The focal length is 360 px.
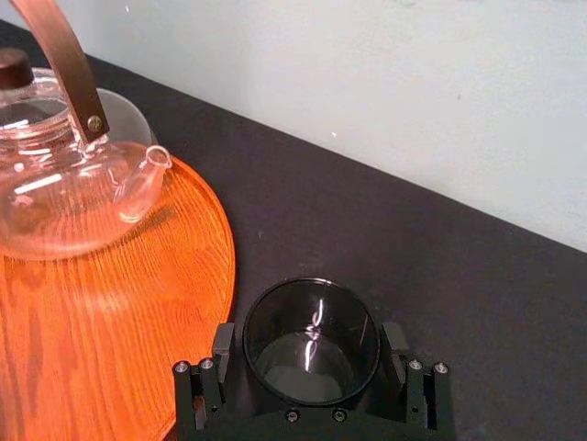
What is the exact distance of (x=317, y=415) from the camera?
12.3cm

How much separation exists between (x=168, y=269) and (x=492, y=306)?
232 millimetres

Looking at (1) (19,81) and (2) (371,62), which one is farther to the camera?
(2) (371,62)

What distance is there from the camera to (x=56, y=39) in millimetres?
179

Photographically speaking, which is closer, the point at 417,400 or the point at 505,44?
the point at 417,400

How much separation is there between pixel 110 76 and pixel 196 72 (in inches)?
5.61

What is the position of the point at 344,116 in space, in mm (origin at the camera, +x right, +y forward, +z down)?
(48, 353, -107)

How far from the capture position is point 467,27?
25.3 centimetres

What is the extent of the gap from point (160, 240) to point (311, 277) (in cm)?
14.1

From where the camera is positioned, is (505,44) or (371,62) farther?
(371,62)

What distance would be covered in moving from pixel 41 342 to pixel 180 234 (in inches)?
4.36

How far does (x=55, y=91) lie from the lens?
0.23 meters

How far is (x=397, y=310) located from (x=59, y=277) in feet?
0.77

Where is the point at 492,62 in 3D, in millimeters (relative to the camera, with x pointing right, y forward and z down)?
(141, 258, -118)

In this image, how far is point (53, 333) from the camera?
0.724 feet

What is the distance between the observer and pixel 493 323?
0.796ft

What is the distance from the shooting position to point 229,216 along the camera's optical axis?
30.5cm

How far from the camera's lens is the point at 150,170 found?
0.22m

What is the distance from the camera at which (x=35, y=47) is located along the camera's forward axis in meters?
0.53

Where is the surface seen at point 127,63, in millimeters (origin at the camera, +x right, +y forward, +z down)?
(-233, 494, -224)

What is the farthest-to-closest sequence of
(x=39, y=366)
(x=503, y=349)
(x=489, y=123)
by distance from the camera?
1. (x=489, y=123)
2. (x=503, y=349)
3. (x=39, y=366)

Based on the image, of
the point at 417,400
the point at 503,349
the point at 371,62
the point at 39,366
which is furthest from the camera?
the point at 371,62

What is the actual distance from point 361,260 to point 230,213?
0.12 meters
